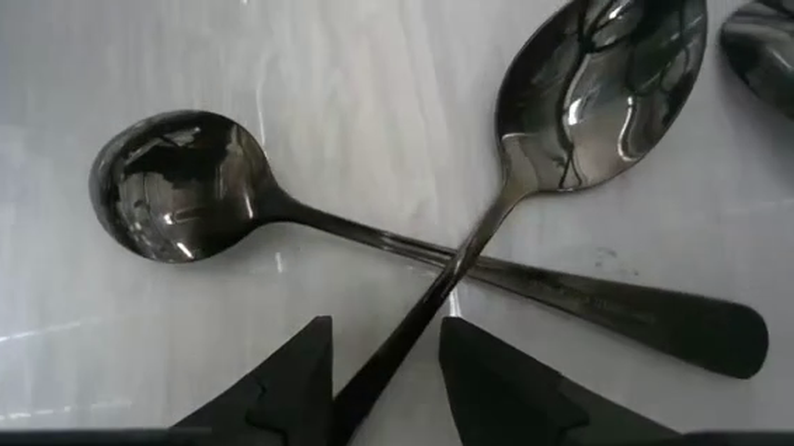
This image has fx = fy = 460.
With respect to the picture, does the silver spoon @ (758, 28) head down or up to reach the handle @ (707, 330)?
down
which way from the jaws is the handle @ (707, 330) in the image, right or left?
right
Please say which way the silver spoon @ (758, 28) must be moved horizontally for it to be centred in this photo.
left
